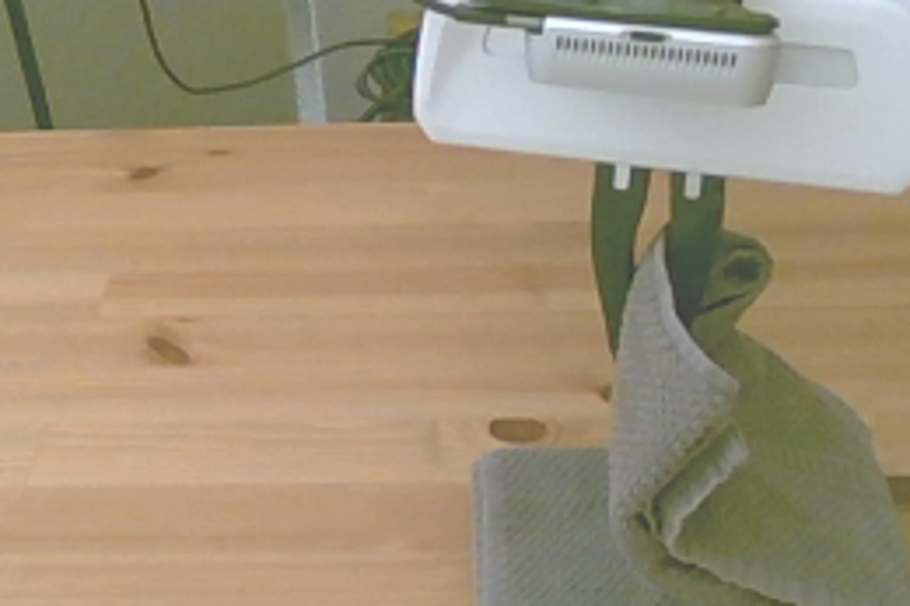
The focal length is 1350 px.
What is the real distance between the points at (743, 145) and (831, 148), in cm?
3.2
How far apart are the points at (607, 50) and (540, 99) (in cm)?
3.3
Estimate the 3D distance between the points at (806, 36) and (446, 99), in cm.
14.2
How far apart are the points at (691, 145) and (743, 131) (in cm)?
2.1
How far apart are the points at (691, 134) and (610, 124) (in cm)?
3.1
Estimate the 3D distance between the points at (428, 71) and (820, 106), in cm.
15.2
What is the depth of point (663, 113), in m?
0.523
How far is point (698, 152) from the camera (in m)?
0.524
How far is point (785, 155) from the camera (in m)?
0.514
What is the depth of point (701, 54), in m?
0.515
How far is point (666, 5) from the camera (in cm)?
49.7
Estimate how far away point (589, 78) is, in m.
0.527
